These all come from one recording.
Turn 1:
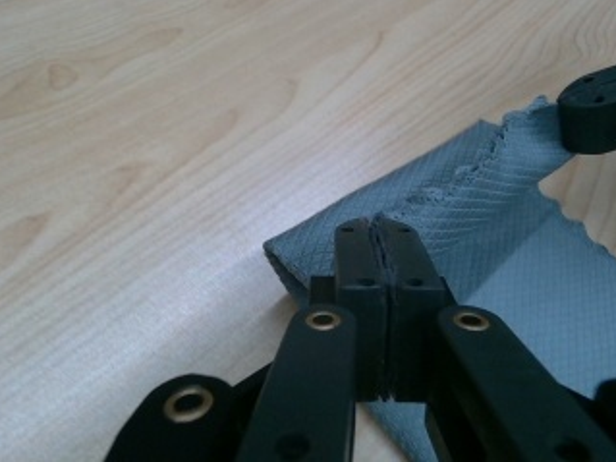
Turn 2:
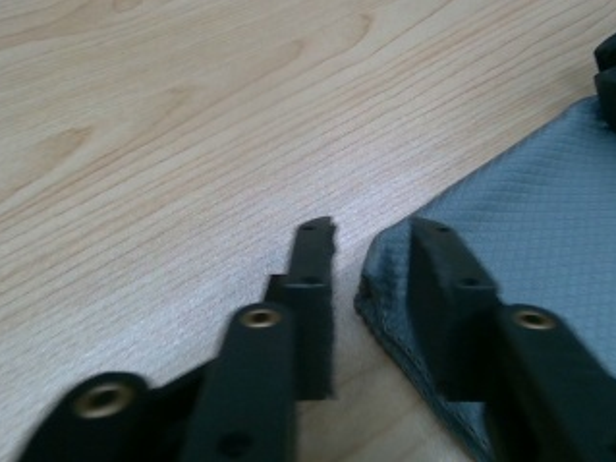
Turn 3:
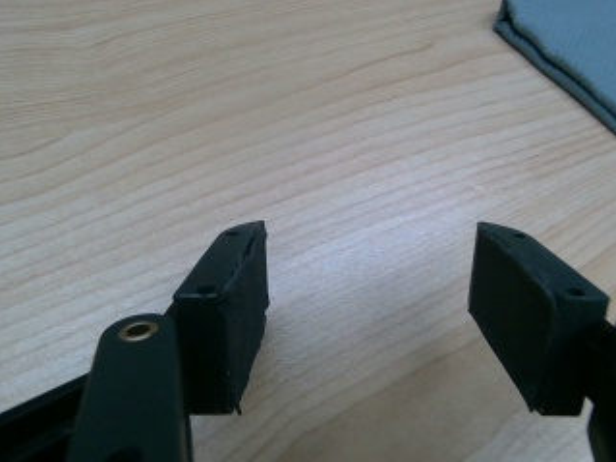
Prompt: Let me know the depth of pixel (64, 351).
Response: Approx. 10.8 cm

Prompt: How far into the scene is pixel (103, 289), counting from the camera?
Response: Approx. 11.8 cm

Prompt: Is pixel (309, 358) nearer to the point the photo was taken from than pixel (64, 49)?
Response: Yep

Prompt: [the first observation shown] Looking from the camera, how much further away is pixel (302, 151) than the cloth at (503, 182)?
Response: Approx. 5.0 cm

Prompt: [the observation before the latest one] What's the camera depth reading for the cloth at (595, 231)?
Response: Approx. 10.8 cm

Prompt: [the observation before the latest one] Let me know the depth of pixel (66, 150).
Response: Approx. 13.5 cm

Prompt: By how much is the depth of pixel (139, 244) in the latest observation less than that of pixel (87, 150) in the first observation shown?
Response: 4.0 cm

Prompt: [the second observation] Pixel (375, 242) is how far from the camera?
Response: Approx. 10.3 cm

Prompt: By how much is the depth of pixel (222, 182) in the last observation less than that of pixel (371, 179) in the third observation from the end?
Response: 3.5 cm

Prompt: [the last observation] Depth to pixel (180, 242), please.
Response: Approx. 12.7 cm

